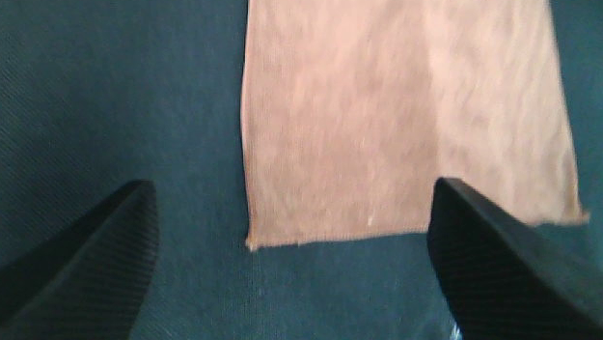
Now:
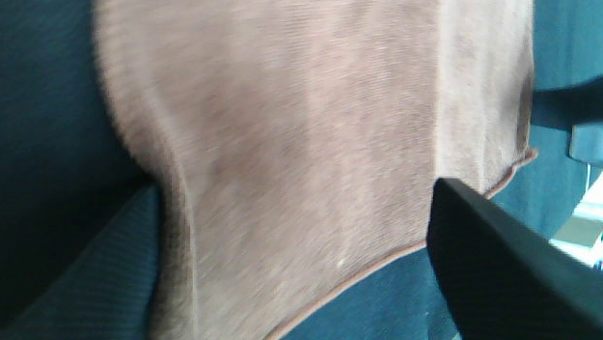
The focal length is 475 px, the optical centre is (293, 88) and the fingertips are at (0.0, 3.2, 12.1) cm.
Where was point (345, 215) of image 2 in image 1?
[372, 194]
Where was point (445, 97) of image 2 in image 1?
[449, 140]
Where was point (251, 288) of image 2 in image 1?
[309, 206]
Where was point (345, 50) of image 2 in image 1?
[365, 104]
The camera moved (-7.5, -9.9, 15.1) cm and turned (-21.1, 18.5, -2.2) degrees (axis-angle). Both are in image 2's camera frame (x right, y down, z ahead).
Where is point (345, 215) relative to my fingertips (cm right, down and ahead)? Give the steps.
Match in image 1: (372, 194)
Lens distortion: small
Without the rotation = (372, 194) rotated by (21.1, -18.5, 2.2) degrees = (215, 15)
Parallax in y = 15 − 215 = -200 px
Pixels from centre = 15 − 88 = -73 px
Depth = (focal length × move down − pixels from centre × move ahead) / parallax = (475 × (-9.9) − (-73) × 15.1) / (-200) = (-4702.5 − (-1102.3)) / (-200) = -3600.2 / (-200) = 18.0 cm
Right of the camera = (x − centre x) × depth / focal length = (345 − 293) × 18.0 / 475 = 2.0 cm
Down from the camera = (y − centre y) × depth / focal length = (215 − 88) × 18.0 / 475 = 4.8 cm
Offset = (right, down, depth) − fingertips = (2.0, 4.8, 18.0) − (0.0, 3.2, 12.1) = (2.0, 1.6, 5.9) cm
Between the fingers? no
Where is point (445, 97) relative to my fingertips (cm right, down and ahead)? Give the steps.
Match in image 1: (449, 140)
Lens distortion: small
Without the rotation = (449, 140) rotated by (21.1, -18.5, 2.2) degrees = (292, -35)
Parallax in x = 292 − 445 = -153 px
Pixels from centre = 292 − 293 = -1 px
Depth = (focal length × move right − pixels from centre × move ahead) / parallax = (475 × (-7.5) − (-1) × 15.1) / (-153) = (-3562.5 − (-15.1)) / (-153) = -3547.4 / (-153) = 23.2 cm
Right of the camera = (x − centre x) × depth / focal length = (445 − 293) × 23.2 / 475 = 7.4 cm
Down from the camera = (y − centre y) × depth / focal length = (97 − 88) × 23.2 / 475 = 0.4 cm
Offset = (right, down, depth) − fingertips = (7.4, 0.4, 23.2) − (0.0, 3.2, 12.1) = (7.4, -2.8, 11.1) cm
Between the fingers? no
